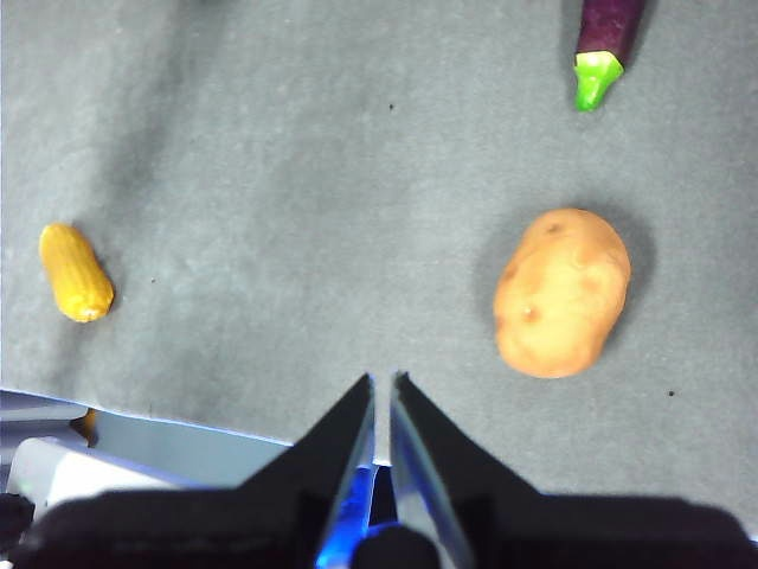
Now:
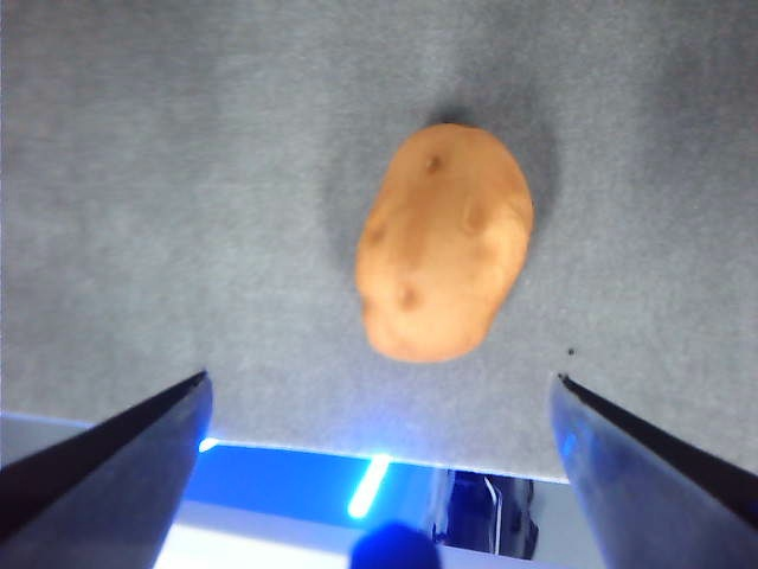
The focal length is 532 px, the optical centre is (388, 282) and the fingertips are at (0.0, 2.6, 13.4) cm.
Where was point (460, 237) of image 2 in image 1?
[570, 271]
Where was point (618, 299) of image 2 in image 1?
[710, 349]
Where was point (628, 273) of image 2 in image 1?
[717, 328]
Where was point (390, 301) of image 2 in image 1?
[516, 317]
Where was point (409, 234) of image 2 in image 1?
[532, 269]
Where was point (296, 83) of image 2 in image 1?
[462, 196]
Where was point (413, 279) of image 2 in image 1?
[535, 300]
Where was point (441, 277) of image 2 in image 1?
[555, 299]
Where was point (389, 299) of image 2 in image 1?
[516, 316]
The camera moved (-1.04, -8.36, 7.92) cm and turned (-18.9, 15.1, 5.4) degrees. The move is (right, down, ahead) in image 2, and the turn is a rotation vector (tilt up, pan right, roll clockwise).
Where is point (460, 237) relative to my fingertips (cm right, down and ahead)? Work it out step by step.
Same point in image 1: (570, 271)
Lens distortion: small
With the camera's turn undone = (570, 271) rotated by (18.9, -15.1, -5.4) degrees = (419, 81)
Disparity in y = 81 − 237 = -156 px
Pixels from centre = 81 − 282 = -201 px
Depth = (focal length × move down − pixels from centre × move ahead) / disparity = (532 × (-8.36) − (-201) × 7.92) / (-156) = (-4447.52 − (-1591.92)) / (-156) = -2855.6 / (-156) = 18.3 cm
Right of the camera = (x − centre x) × depth / focal length = (460 − 388) × 18.3 / 532 = 2.5 cm
Down from the camera = (y − centre y) × depth / focal length = (237 − 282) × 18.3 / 532 = -1.5 cm
Offset = (right, down, depth) − fingertips = (2.5, -1.5, 18.3) − (0.0, 2.6, 13.4) = (2.5, -4.1, 4.9) cm
Is that point where the fingertips would close? no
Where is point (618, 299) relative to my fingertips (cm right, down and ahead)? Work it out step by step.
Same point in image 1: (710, 349)
Lens distortion: small
With the camera's turn undone = (710, 349) rotated by (18.9, -15.1, -5.4) degrees = (542, 151)
Disparity in y = 151 − 299 = -148 px
Pixels from centre = 151 − 282 = -131 px
Depth = (focal length × move down − pixels from centre × move ahead) / disparity = (532 × (-8.36) − (-131) × 7.92) / (-148) = (-4447.52 − (-1037.52)) / (-148) = -3410 / (-148) = 23.0 cm
Right of the camera = (x − centre x) × depth / focal length = (618 − 388) × 23.0 / 532 = 9.9 cm
Down from the camera = (y − centre y) × depth / focal length = (299 − 282) × 23.0 / 532 = 0.7 cm
Offset = (right, down, depth) − fingertips = (9.9, 0.7, 23.0) − (0.0, 2.6, 13.4) = (9.9, -1.9, 9.6) cm
Is that point where the fingertips would close? no
